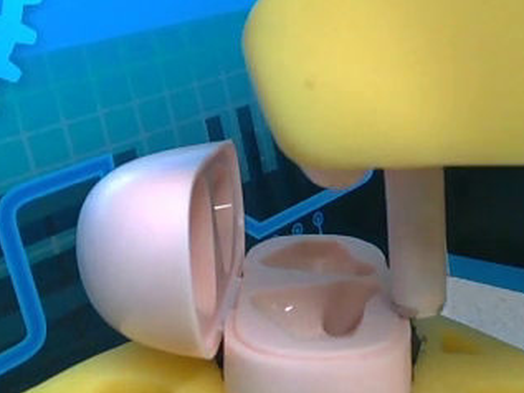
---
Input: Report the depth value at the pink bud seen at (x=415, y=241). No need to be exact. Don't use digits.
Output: seven centimetres
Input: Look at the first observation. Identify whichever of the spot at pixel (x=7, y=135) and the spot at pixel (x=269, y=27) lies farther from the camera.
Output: the spot at pixel (x=7, y=135)
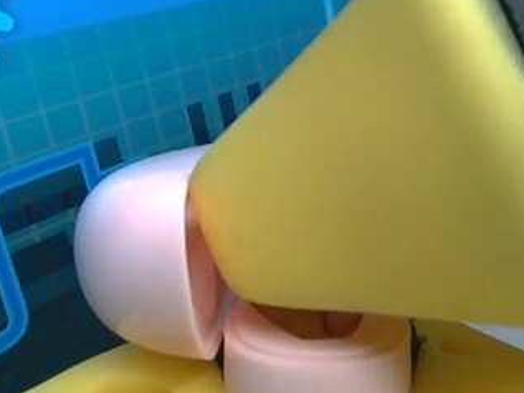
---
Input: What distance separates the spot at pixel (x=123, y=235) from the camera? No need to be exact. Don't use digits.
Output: seven centimetres
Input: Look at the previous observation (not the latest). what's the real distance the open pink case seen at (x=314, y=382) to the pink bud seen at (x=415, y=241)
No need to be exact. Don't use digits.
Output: two centimetres
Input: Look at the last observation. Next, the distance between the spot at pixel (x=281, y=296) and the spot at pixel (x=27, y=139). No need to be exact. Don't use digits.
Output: fifty-seven centimetres
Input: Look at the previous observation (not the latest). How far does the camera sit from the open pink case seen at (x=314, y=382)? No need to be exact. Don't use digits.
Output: six centimetres
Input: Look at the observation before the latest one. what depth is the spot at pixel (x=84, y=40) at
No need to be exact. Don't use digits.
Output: sixty-one centimetres
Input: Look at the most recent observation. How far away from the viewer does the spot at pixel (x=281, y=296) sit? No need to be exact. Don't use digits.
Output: six centimetres
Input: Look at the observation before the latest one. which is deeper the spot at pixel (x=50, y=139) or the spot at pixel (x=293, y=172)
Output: the spot at pixel (x=293, y=172)
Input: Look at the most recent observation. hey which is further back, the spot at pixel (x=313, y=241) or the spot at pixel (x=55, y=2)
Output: the spot at pixel (x=55, y=2)
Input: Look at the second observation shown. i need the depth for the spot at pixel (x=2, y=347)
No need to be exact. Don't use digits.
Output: sixty-one centimetres
